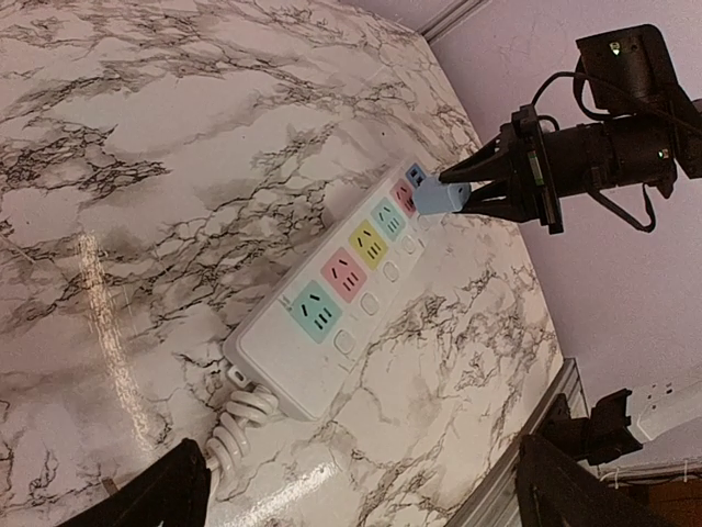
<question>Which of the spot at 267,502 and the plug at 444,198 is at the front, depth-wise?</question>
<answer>The spot at 267,502</answer>
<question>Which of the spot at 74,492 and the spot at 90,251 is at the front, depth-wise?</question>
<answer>The spot at 74,492</answer>
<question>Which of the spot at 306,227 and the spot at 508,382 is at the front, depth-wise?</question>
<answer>The spot at 306,227</answer>
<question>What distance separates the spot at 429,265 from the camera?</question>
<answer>40.6 cm</answer>
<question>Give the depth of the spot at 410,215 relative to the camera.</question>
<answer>36.1 cm</answer>
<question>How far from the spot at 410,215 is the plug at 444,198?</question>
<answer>4.4 cm</answer>
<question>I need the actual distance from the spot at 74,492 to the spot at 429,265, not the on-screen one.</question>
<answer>38.1 cm</answer>
